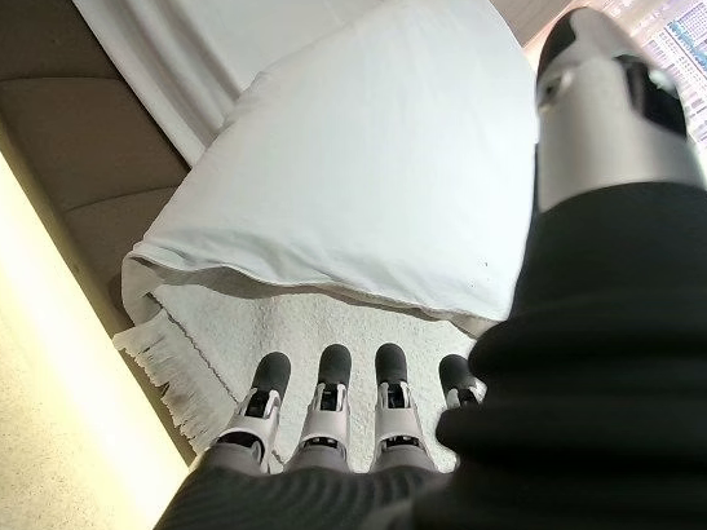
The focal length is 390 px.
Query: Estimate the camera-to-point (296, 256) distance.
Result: 0.409 meters
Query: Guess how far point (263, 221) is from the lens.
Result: 0.404 meters
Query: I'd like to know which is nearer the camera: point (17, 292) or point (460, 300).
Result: point (460, 300)
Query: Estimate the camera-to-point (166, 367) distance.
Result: 0.441 meters
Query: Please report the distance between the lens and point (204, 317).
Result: 0.428 meters
